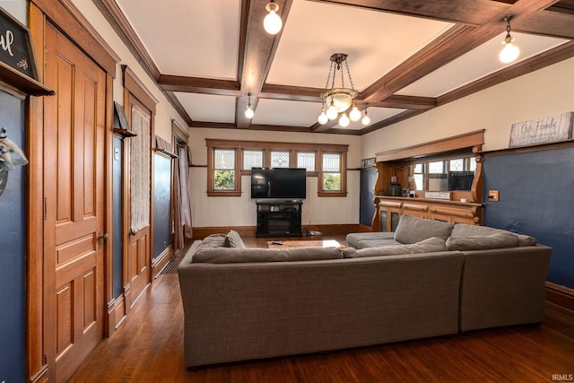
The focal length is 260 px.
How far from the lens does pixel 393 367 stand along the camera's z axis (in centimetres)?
188

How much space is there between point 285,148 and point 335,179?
1.65 m

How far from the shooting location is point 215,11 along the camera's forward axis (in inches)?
88.2

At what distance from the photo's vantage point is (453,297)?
218 centimetres

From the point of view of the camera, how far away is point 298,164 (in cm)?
698

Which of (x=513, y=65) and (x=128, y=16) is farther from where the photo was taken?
(x=513, y=65)

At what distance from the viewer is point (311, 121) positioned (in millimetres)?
6184

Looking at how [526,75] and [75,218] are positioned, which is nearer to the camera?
[75,218]

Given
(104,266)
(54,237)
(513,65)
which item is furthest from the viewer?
(513,65)

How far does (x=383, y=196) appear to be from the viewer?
5996 millimetres

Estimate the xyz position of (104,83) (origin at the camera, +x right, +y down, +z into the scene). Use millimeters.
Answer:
(-1501, -885, 2176)

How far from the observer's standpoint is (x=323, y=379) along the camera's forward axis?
5.76ft

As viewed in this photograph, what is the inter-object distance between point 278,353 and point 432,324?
1.27 meters

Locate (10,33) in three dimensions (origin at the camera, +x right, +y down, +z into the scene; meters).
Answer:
(-1.25, -0.71, 1.20)

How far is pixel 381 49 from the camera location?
9.48ft

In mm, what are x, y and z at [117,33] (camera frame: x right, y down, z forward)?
(-1518, -1417, 2375)

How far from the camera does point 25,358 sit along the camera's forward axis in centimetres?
141

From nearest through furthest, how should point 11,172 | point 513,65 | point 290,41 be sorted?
point 11,172 < point 290,41 < point 513,65

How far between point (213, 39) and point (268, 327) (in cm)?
270

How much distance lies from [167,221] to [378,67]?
12.9 feet

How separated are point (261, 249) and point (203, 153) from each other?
196 inches

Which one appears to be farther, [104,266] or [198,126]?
[198,126]

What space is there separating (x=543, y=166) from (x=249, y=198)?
534 centimetres
